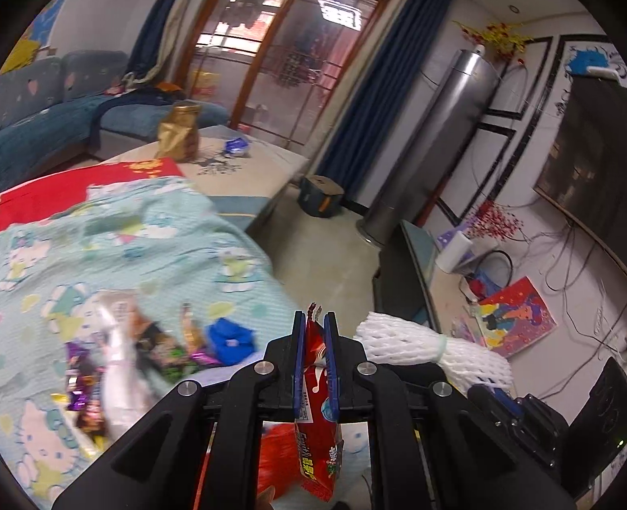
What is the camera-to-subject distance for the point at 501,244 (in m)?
0.956

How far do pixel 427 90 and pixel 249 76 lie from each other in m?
1.593

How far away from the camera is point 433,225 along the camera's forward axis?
172.5 cm

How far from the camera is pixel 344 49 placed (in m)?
1.680

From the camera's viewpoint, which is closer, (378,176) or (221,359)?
(221,359)

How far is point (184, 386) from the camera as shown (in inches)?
2.61

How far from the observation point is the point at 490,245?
1022 mm

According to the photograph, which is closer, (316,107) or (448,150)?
(448,150)

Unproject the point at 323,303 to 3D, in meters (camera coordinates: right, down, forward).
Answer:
(0.052, 0.244, 1.224)

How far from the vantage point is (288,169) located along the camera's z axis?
1.252 m

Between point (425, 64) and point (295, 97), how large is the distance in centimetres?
122.1

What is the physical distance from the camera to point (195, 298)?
291mm

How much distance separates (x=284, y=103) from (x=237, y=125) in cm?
51.3

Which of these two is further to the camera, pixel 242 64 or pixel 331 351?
pixel 242 64

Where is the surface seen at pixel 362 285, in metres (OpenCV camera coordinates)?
(0.295, 0.182, 1.473)

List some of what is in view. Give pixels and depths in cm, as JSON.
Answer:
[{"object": "red snack wrapper", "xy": [317, 429], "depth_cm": 10.0}]

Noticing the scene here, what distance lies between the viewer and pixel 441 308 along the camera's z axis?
79.2cm

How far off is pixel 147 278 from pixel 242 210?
1.771 ft
